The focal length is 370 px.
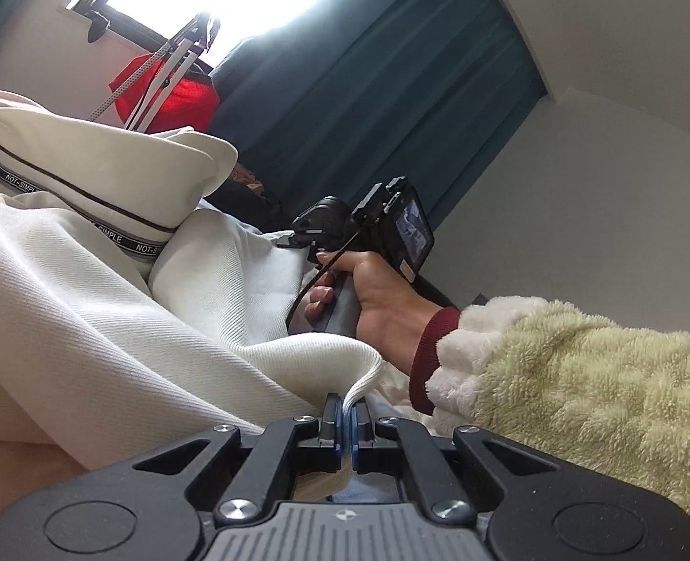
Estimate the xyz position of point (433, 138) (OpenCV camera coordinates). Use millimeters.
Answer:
(509, -835, 1973)

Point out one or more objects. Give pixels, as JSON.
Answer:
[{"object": "fleece sleeve", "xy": [588, 381]}, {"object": "cream garment", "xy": [100, 288]}]

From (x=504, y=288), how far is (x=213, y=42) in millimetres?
1794

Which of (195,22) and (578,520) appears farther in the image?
(195,22)

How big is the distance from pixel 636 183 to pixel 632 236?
349 mm

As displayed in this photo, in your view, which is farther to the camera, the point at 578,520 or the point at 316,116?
the point at 316,116

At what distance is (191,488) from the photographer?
2.42 inches

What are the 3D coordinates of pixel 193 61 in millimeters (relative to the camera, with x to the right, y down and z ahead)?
(-503, -750, 993)

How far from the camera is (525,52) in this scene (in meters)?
1.869

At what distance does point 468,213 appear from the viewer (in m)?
2.204

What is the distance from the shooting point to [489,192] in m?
2.159

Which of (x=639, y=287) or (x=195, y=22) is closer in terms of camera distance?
(x=195, y=22)

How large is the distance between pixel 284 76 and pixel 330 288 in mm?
1422

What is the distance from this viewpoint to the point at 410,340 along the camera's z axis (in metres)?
0.305

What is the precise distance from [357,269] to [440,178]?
78.67 inches

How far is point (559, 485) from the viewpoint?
58 mm

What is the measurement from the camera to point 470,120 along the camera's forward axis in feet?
6.594

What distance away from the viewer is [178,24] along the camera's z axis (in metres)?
1.217
